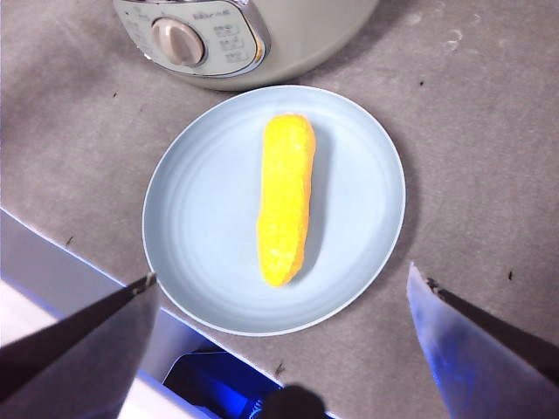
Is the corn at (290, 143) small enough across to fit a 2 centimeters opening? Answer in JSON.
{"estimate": false}

